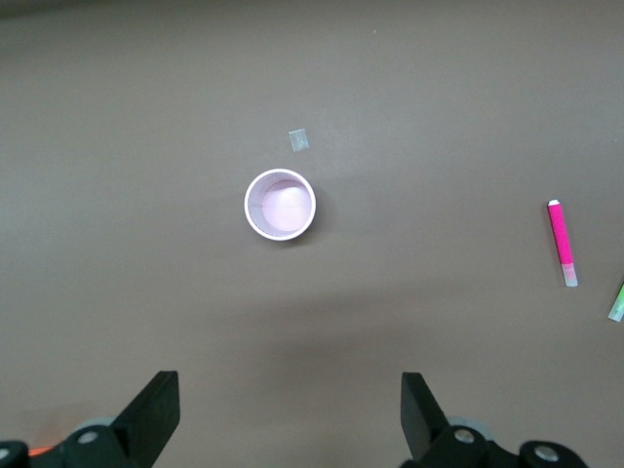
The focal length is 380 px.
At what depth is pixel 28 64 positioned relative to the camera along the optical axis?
0.557m

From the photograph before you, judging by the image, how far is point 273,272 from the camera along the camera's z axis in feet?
1.883

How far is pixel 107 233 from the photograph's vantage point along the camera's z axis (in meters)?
0.577

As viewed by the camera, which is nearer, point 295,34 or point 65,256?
point 295,34

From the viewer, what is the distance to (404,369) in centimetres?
58.0

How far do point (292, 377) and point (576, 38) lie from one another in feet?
2.113

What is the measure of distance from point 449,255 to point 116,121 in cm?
53.6

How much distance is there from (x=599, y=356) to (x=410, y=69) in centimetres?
51.4

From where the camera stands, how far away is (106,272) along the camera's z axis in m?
0.583

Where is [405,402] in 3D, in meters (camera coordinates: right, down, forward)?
(0.035, 0.063, 0.145)

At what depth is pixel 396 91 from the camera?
54.2 cm

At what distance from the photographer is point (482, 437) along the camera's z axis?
0.104 m

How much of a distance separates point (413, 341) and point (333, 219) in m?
0.223

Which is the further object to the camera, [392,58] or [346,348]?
[346,348]

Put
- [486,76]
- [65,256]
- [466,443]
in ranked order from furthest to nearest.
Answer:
[65,256] > [486,76] > [466,443]

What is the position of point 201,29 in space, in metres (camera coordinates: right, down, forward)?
(-0.165, -0.302, 0.543)

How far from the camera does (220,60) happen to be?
546 millimetres

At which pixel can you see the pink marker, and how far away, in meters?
(562, 241), 0.551 meters

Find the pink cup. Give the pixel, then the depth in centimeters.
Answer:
(280, 204), 54.5 centimeters
